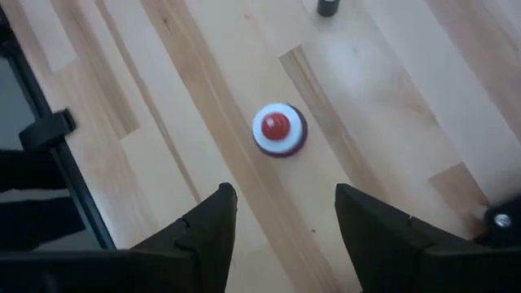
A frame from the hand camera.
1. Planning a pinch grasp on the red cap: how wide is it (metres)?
0.015 m
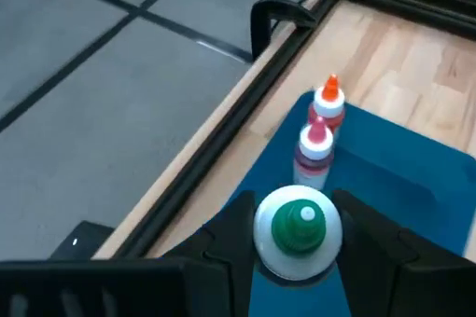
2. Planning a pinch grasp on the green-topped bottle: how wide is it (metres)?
0.025 m
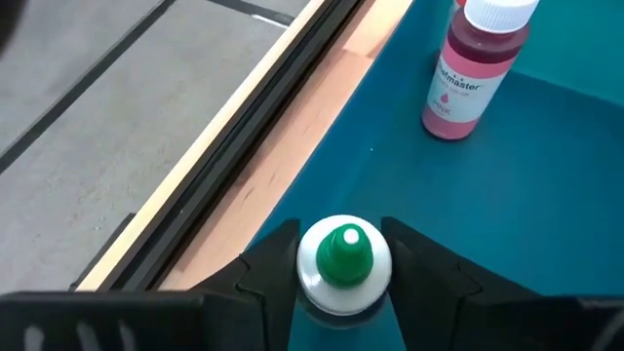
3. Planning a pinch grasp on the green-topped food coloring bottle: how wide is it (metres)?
0.026 m
